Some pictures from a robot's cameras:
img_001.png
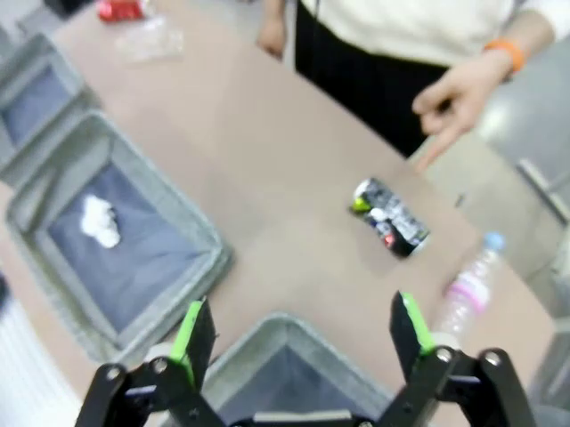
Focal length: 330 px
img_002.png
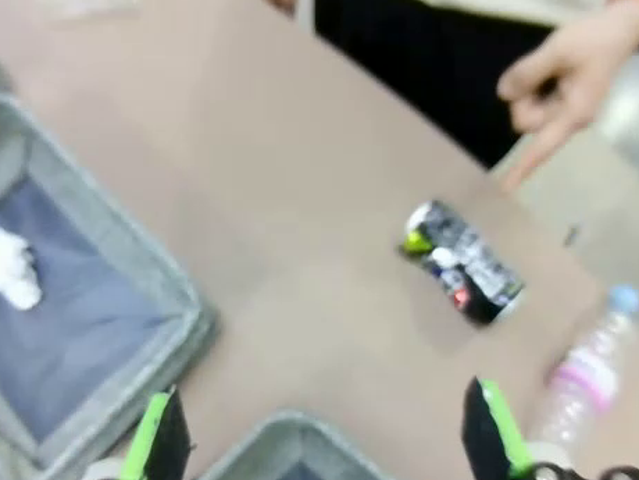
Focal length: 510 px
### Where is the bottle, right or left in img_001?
Right

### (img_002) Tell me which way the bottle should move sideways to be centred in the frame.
Left

